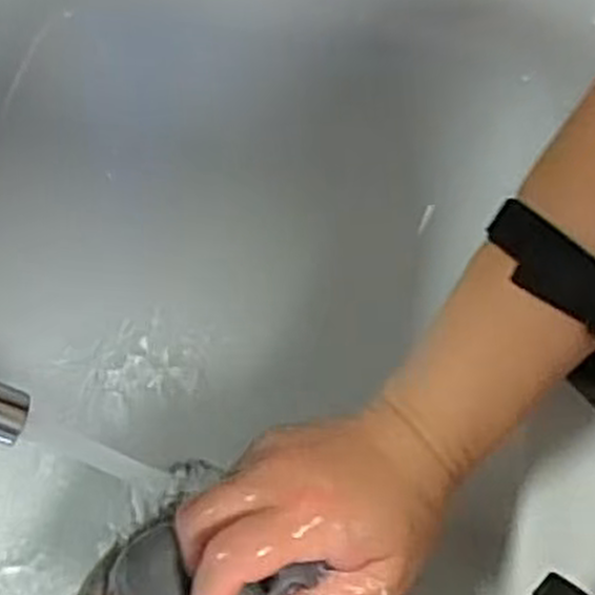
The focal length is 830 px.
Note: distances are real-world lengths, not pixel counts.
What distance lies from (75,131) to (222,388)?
208 mm

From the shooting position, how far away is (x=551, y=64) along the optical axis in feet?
1.76

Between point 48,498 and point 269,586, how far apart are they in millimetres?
239

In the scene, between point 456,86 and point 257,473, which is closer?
point 257,473

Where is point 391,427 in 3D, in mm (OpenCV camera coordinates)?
(40, 56, 378)

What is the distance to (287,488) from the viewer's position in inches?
13.89

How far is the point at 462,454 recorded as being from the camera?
0.38 metres

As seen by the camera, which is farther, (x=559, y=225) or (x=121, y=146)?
(x=121, y=146)

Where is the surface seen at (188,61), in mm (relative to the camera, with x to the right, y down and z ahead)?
(-76, -164, 560)

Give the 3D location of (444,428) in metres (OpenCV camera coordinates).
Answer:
(0.062, 0.056, 0.376)

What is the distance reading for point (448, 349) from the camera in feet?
1.26

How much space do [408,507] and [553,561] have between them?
4.27 inches

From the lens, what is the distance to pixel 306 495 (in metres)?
0.35

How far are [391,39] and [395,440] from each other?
0.30 meters

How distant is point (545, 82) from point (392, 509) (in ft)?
1.03

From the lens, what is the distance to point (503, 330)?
1.221 feet

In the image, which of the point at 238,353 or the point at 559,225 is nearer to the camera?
the point at 559,225

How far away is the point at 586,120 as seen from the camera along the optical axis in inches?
14.02

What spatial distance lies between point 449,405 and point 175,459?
0.817 feet

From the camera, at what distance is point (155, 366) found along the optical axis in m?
0.58

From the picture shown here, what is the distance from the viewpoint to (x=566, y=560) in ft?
1.40
